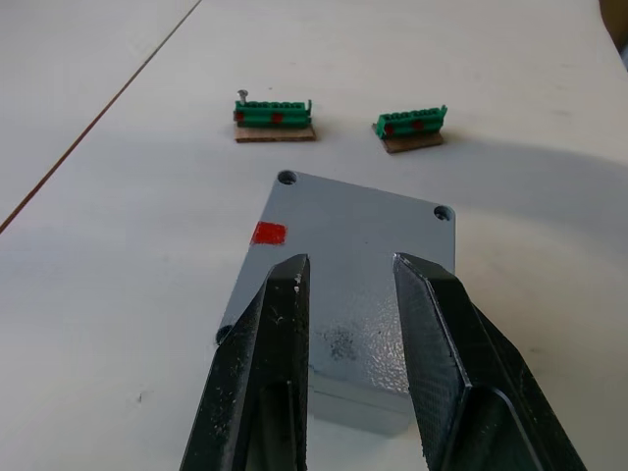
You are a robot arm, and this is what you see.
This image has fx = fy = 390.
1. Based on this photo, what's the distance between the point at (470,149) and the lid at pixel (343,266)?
17.4 cm
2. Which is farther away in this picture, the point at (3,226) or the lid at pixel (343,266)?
the point at (3,226)
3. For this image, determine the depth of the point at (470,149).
25.9 cm
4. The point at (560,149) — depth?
27.1 cm
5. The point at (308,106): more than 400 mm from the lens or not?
no
